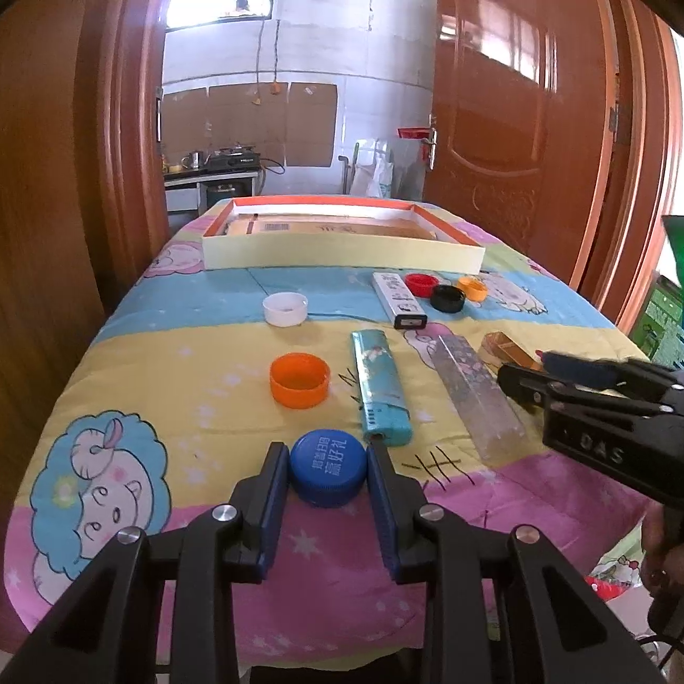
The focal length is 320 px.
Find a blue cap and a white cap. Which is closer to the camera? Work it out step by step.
Blue cap: at (327, 464), depth ≈ 10.9 cm
White cap: at (286, 310), depth ≈ 21.6 cm
Comparison: 10.9 < 21.6
Closer to the camera: blue cap
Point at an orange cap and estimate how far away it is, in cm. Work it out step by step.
Location: (298, 376)
Edges: (270, 380), (329, 380)
Span in the image = 329 - 270 = 59 px
Actual span ≈ 2.9 cm
Distance = focal length * actual span / span in the image = 320 * 2.9 / 59 = 15.7 cm
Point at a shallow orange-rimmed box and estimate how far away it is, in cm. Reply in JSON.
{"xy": [450, 250], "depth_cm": 30.8}
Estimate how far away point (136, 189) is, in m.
0.278
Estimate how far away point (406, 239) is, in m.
0.295
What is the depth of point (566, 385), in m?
0.126
